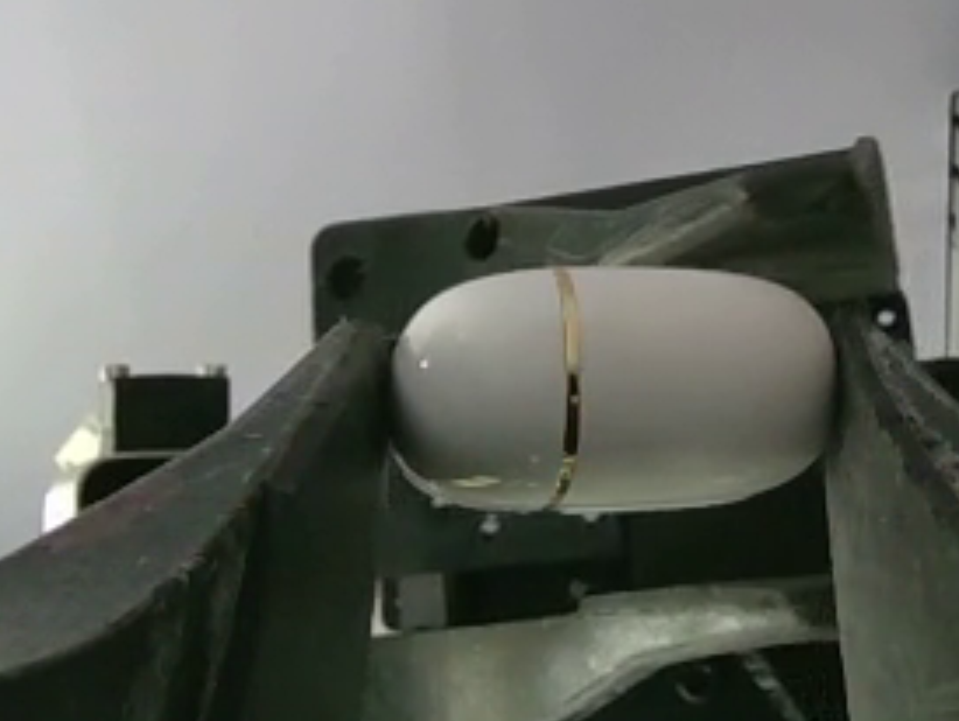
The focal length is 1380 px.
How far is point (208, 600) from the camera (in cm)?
7.9
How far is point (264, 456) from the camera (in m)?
0.101
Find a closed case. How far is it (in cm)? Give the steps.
Location: (603, 390)
Opposite edges: (612, 267), (612, 512)
Span in pixels = 512 - 267 = 245 px
Real span: about 2.4 cm
Depth = focal length * real span / span in pixels = 1380 * 2.4 / 245 = 13.5 cm
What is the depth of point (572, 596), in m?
0.237
